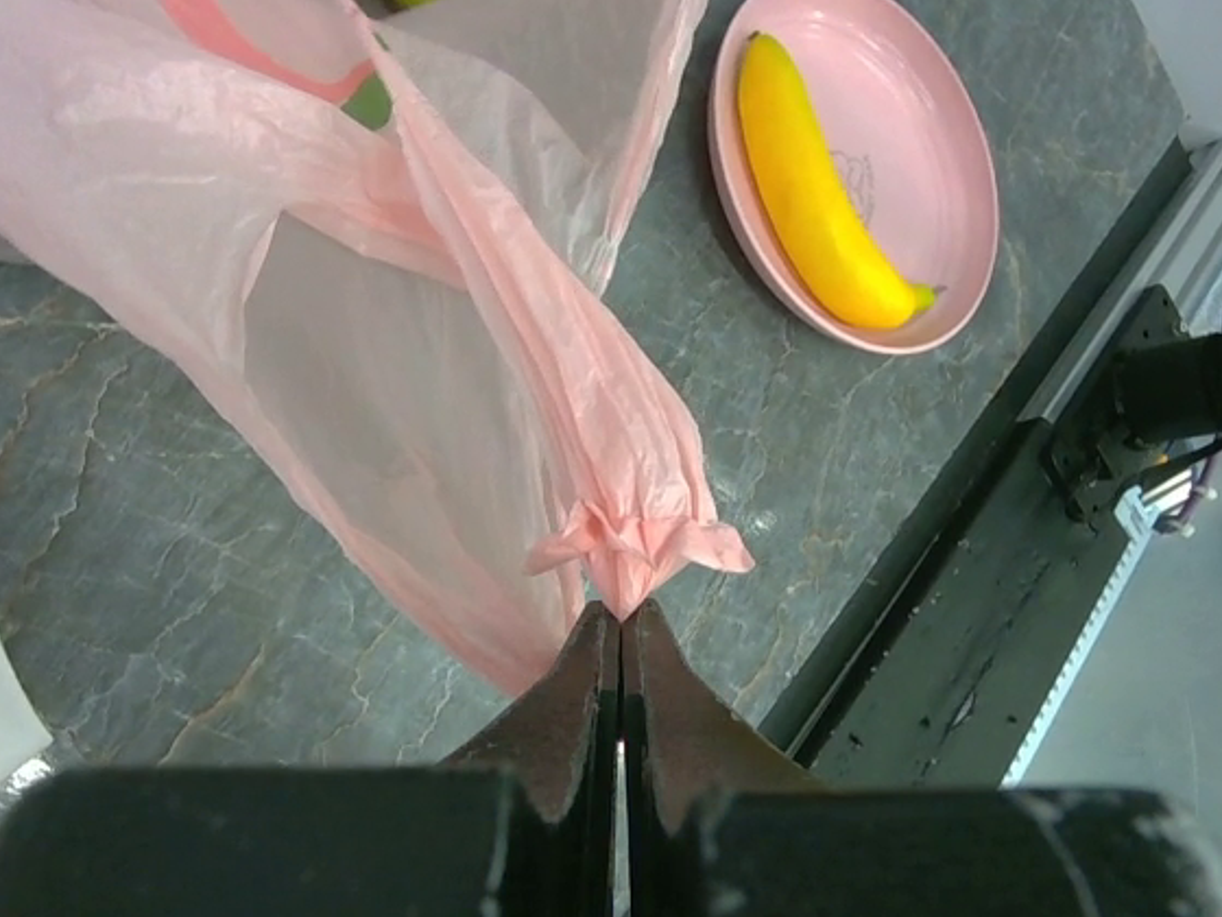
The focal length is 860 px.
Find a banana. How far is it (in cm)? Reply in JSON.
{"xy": [817, 180], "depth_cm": 39.9}
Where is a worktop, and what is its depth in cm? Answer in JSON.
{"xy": [121, 549], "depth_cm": 27.8}
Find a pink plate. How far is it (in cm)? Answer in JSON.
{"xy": [956, 134], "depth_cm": 49.4}
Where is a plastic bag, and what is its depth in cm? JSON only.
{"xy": [358, 311], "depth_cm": 20.1}
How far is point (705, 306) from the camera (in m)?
0.408
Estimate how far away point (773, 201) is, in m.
0.407
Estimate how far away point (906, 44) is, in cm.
47.7
